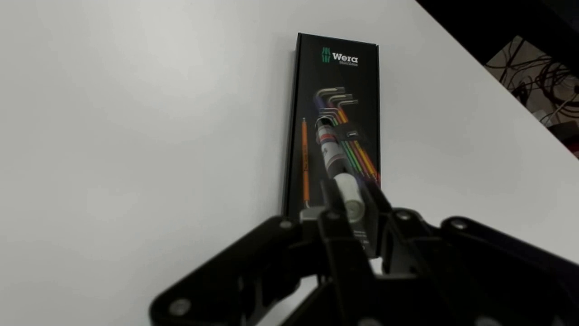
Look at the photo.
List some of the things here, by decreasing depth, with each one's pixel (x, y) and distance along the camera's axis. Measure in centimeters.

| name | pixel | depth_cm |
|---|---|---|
| black cable | [521, 92] | 135.7 |
| black Wera tool box | [339, 171] | 19.0 |

